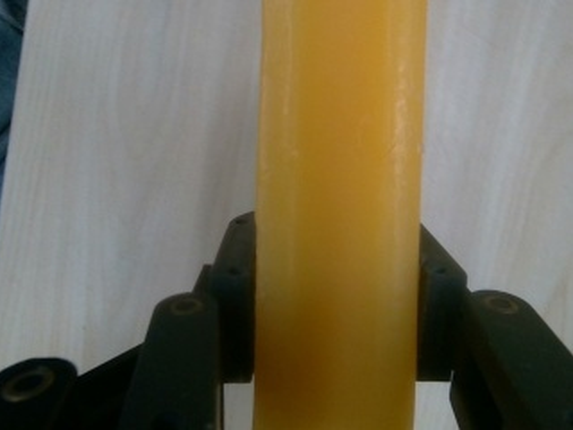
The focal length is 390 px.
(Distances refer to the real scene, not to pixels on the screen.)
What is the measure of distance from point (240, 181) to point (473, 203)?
10.4 centimetres

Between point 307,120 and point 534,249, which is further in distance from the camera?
point 534,249

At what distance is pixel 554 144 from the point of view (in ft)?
0.547

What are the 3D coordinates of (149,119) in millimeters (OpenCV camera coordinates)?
(-63, -44, 178)

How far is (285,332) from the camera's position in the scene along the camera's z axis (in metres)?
0.069

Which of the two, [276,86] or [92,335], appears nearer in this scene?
[276,86]

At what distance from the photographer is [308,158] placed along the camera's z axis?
0.067 m

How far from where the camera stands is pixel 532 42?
0.163 meters

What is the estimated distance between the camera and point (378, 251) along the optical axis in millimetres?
67

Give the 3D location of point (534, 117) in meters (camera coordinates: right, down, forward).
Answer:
(0.107, -0.042, 0.166)

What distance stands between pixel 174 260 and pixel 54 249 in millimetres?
60

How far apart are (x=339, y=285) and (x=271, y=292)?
12mm

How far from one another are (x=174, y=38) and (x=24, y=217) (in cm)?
11.2

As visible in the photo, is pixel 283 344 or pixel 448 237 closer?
pixel 283 344

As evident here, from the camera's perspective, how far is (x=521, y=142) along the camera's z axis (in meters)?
0.168

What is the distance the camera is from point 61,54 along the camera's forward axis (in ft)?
0.585

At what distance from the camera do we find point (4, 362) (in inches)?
7.66

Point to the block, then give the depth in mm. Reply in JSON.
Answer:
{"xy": [341, 162], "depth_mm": 67}
